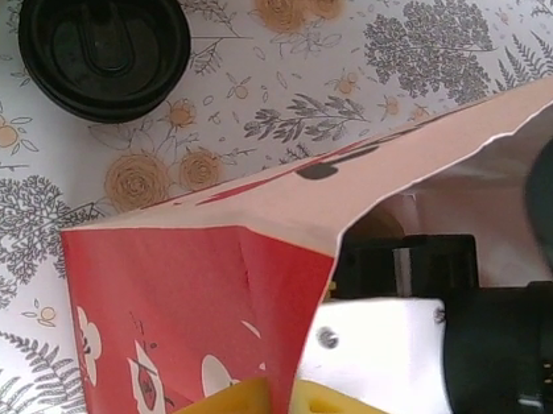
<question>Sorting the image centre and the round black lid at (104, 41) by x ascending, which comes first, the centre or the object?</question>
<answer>the object</answer>
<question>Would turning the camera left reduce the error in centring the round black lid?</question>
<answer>yes</answer>
